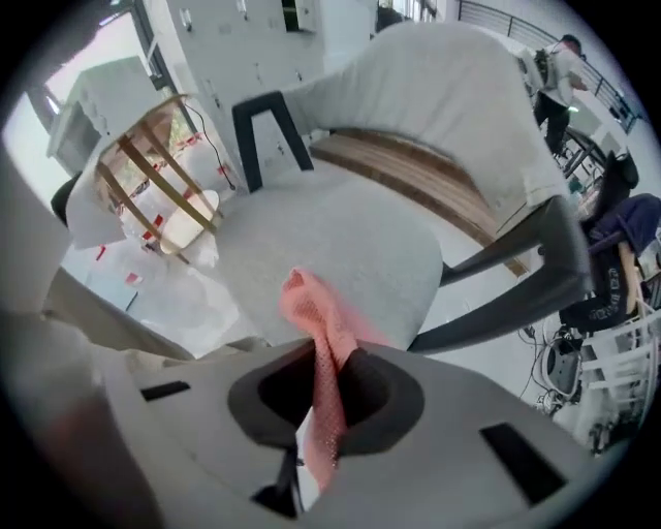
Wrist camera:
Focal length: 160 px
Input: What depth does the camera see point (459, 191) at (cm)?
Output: 77.5 cm
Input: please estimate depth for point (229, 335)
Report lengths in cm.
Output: 61.3 cm
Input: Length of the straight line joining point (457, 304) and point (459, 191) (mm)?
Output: 701 mm
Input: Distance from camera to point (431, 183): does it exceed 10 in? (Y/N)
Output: Y
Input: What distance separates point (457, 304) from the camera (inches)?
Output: 24.4 in
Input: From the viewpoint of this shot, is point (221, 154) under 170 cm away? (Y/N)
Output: Y
